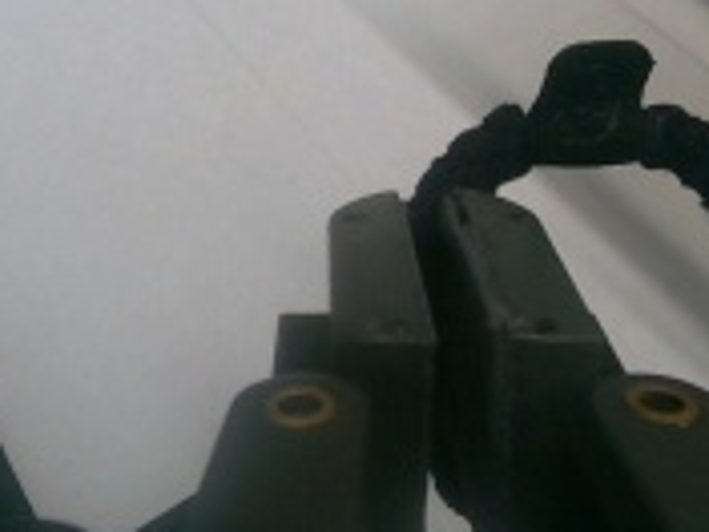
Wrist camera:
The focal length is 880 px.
distance from camera to the spot at x=336, y=126 = 238 mm
camera depth of the spot at x=662, y=223 = 211 mm
camera range to the spot at x=561, y=461 = 75 mm
farthest of the spot at x=477, y=114 and the spot at x=541, y=396 = the spot at x=477, y=114
camera-to-spot at x=674, y=292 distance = 203 mm
depth at the spot at x=537, y=417 = 74 mm
